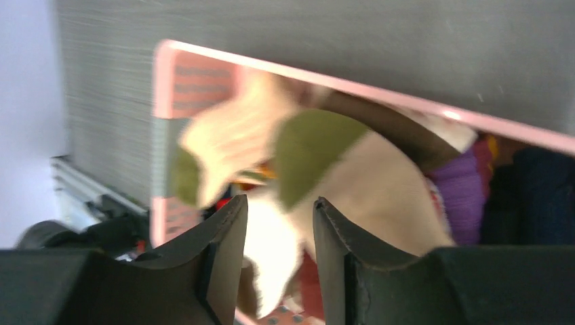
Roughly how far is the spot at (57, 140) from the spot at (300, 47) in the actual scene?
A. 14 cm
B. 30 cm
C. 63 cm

C

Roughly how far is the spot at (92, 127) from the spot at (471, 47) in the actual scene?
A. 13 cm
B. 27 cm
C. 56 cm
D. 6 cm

C

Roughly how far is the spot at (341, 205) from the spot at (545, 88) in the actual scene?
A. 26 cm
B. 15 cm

B

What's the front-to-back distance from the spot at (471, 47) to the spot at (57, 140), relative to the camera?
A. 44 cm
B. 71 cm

A

